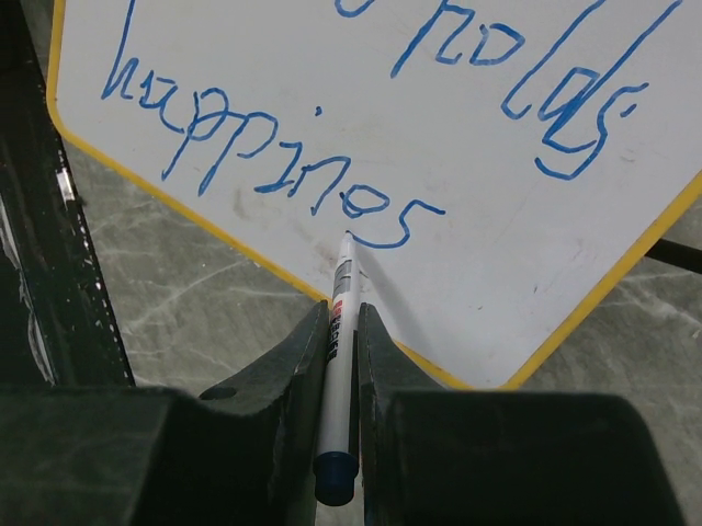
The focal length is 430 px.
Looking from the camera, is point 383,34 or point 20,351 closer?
point 383,34

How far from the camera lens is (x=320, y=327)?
0.123 metres

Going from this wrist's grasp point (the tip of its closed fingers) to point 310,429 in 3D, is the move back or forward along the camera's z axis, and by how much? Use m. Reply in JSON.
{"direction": "back", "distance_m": 0.052}

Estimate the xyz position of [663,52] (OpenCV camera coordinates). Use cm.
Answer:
(10.7, -7.4, 15.1)

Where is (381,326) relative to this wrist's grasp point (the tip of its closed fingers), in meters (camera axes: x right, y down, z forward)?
(0.011, 0.000, -0.026)

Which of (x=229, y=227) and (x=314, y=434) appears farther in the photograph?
(x=229, y=227)

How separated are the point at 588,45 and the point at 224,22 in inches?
5.95

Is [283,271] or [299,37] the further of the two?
[283,271]

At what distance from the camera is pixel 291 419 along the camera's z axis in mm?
72

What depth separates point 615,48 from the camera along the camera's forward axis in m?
0.154

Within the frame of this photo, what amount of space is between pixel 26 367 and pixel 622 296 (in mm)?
502

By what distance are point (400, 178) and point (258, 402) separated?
5.51 inches

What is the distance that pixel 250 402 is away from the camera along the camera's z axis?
69 millimetres

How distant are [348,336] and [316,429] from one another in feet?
0.116

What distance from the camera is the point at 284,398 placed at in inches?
2.87

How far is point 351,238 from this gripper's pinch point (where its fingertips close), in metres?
0.062

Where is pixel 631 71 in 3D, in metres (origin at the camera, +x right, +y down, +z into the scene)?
(0.099, -0.069, 0.155)

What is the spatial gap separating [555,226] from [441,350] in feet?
0.261

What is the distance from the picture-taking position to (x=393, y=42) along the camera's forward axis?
0.174m

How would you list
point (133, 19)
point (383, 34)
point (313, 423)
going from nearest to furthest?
1. point (313, 423)
2. point (383, 34)
3. point (133, 19)

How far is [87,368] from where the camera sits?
0.366 metres

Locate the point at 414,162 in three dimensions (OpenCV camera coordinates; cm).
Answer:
(2.4, -4.3, 18.7)

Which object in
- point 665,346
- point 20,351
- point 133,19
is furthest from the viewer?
point 20,351

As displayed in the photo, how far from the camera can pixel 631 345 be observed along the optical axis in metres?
0.339

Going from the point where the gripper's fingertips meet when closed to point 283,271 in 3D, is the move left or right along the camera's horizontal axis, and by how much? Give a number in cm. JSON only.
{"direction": "left", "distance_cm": 3.5}

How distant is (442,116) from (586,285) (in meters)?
0.095

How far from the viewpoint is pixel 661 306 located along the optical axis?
1.112 feet
